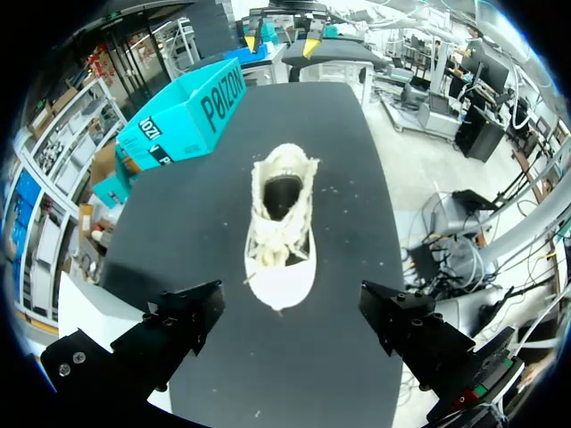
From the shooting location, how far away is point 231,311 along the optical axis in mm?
246

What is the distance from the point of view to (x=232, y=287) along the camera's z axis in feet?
0.867

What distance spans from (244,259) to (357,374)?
0.807 ft

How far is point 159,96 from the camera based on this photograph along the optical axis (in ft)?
1.460

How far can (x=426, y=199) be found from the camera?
110.9 centimetres

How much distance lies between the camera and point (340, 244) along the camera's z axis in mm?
278

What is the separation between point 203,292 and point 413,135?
6.731ft

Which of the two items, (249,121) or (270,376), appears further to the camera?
(249,121)

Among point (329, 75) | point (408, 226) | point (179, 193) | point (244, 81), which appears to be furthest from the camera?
point (329, 75)

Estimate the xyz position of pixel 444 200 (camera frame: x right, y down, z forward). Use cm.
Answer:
(80.4, -10.0, 74.2)

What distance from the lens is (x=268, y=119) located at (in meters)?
0.467

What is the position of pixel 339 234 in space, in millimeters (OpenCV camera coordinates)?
(75, 24, 286)

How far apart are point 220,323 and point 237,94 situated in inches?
25.90

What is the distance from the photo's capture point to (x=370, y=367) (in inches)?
7.25

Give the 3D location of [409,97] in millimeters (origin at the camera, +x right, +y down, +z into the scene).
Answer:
(1356, -1398, 1512)

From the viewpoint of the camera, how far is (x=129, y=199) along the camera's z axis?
401mm

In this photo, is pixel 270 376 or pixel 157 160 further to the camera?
pixel 157 160

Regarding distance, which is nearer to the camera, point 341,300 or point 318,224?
point 341,300

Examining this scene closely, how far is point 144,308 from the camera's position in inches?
9.98

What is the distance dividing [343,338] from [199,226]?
1.001 ft

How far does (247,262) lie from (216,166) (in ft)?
0.856

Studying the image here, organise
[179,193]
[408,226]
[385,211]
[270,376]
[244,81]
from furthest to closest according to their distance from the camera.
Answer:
1. [408,226]
2. [244,81]
3. [179,193]
4. [385,211]
5. [270,376]

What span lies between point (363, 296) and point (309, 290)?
0.143 meters
